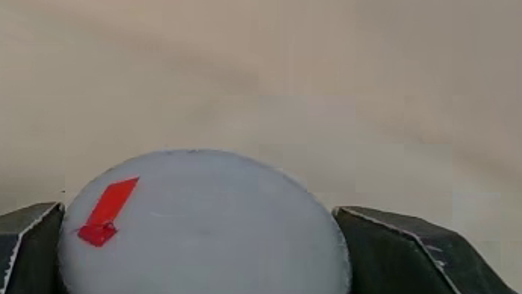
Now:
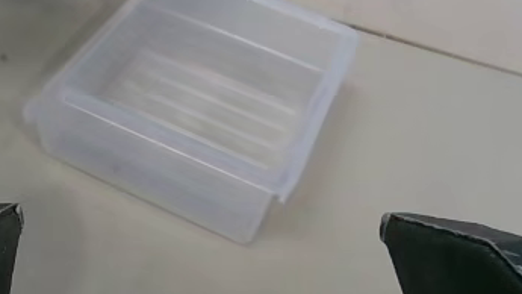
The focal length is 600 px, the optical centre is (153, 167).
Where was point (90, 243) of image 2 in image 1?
out of view
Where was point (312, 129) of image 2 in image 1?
hidden
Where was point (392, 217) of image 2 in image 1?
on the gripper
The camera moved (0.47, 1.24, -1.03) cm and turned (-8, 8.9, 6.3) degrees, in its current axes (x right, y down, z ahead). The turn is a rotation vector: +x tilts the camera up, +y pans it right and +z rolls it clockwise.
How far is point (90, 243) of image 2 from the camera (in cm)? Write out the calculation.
In image 1: out of view, so can't triangulate
Depth ≈ 21.9 cm
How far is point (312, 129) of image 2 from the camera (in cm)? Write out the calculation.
In image 1: hidden, so can't triangulate
Depth ≈ 25.2 cm
